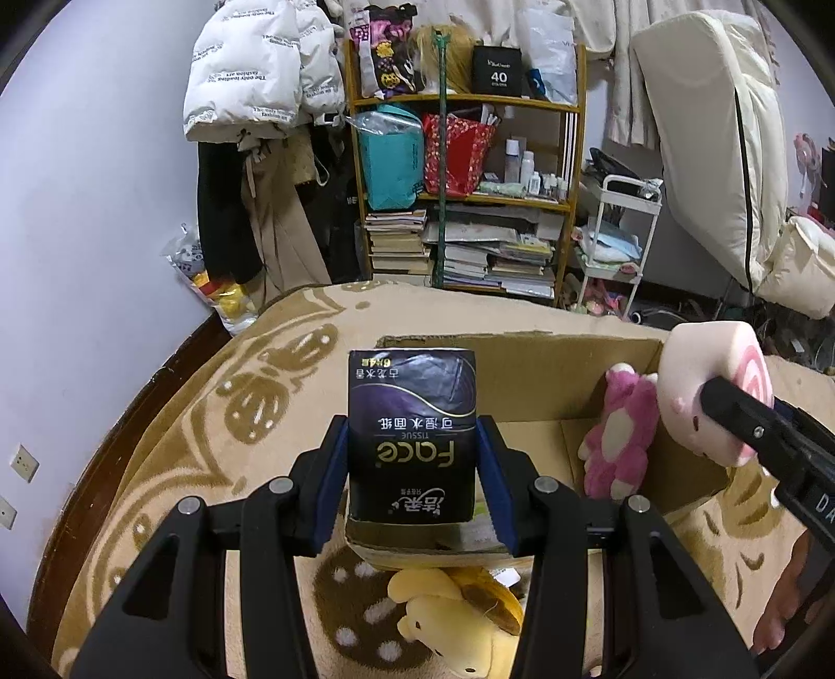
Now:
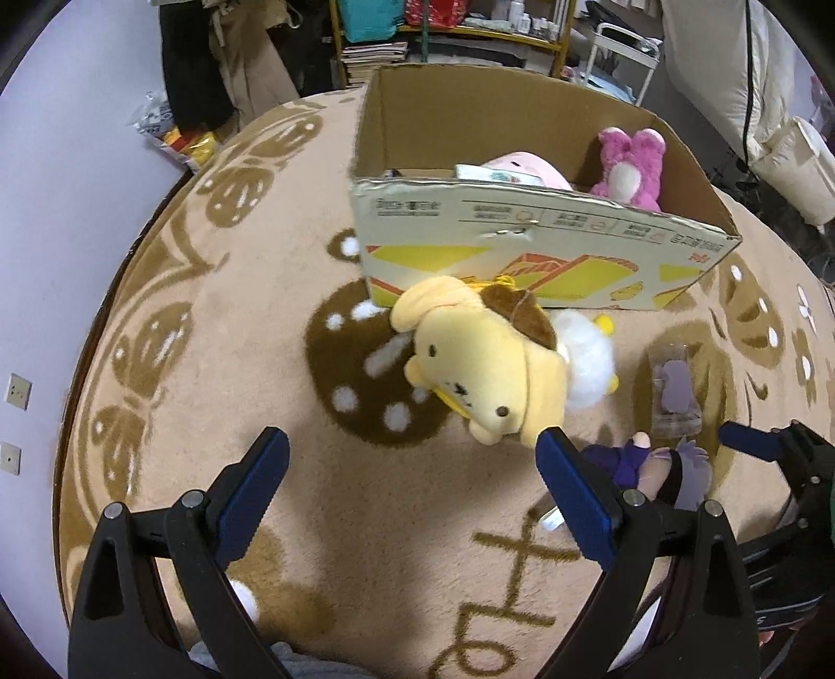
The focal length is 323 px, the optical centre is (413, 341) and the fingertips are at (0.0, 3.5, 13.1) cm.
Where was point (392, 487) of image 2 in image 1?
out of view
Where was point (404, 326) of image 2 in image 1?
[397, 599]
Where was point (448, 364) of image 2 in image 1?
[429, 636]
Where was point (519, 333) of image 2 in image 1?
[489, 624]
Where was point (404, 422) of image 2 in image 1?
[395, 654]
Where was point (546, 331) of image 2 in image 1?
[510, 626]
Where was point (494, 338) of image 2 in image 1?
[467, 627]
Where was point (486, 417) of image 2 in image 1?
[457, 670]
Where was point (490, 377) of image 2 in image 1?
[461, 651]
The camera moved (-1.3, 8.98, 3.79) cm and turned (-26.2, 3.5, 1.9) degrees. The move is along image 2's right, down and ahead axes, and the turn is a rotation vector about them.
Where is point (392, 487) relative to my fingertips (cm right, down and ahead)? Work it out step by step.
Match in image 1: out of view, so can't triangulate
Depth by eye ≈ 17.5 cm
Right of the camera ≈ -1.2 cm
Down from the camera ≈ 8.5 cm
From the fingertips = (right, down, depth) - fingertips = (-1.2, 8.5, 17.5) - (0.0, 3.5, 13.1) = (-1.2, 5.0, 4.4) cm
Is that point where the fingertips would close? no
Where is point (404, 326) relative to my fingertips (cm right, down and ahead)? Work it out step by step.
Match in image 1: (397, 599)
Lens distortion: too large to triangulate
Depth by eye ≈ 18.1 cm
Right of the camera = (x - centre x) · depth / focal length = (404 - 413) · 18.1 / 323 = -0.5 cm
Down from the camera = (y - centre y) · depth / focal length = (326 - 341) · 18.1 / 323 = -0.8 cm
From the fingertips = (right, down, depth) - fingertips = (-0.5, -0.8, 18.1) - (0.0, 3.5, 13.1) = (-0.5, -4.3, 5.0) cm
Is that point where the fingertips would close? no
